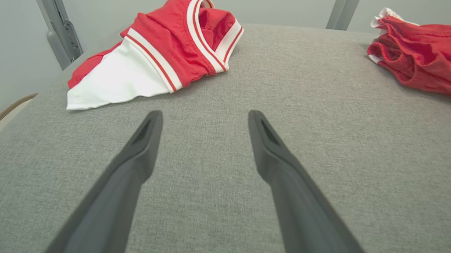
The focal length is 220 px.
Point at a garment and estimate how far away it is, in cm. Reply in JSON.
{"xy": [174, 49], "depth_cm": 26.7}
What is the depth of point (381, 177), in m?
0.189
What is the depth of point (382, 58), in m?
0.311
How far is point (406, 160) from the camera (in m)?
0.199
